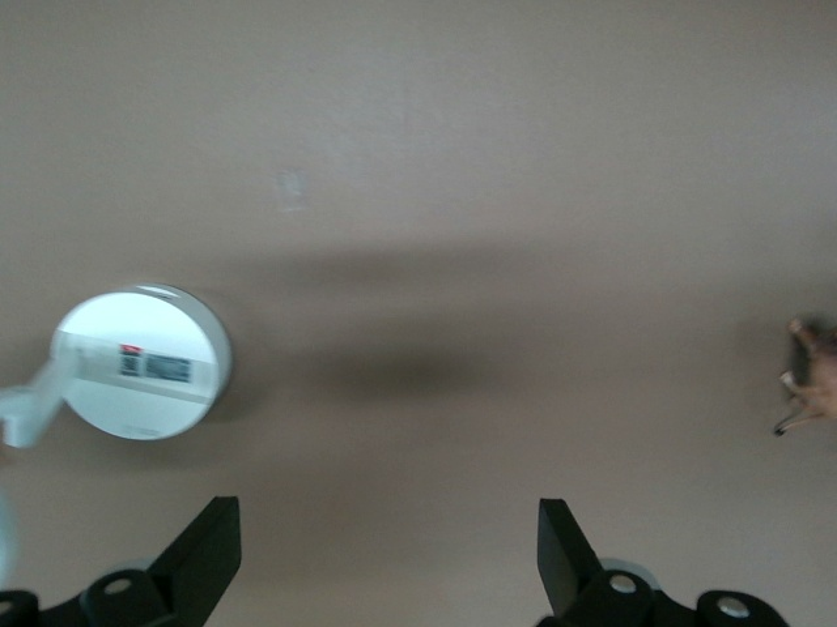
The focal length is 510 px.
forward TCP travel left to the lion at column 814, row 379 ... 27 cm.
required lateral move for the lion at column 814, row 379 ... Right.
